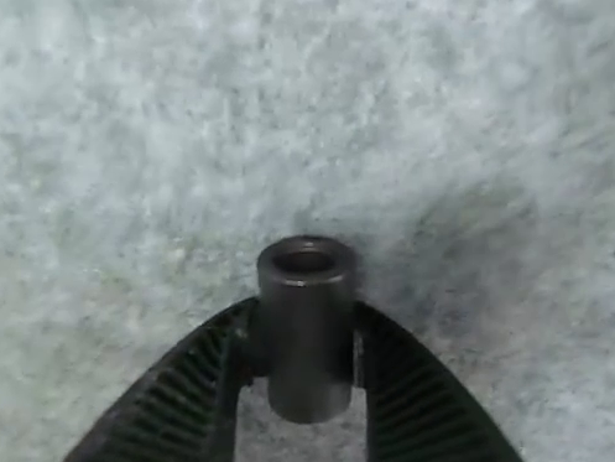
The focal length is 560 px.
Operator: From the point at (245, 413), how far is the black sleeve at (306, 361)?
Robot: 3.8 cm.
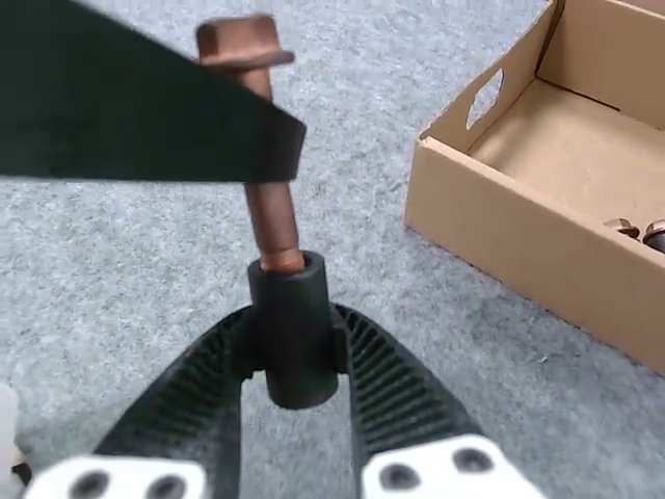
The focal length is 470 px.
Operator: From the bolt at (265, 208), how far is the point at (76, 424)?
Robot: 17.0 cm.
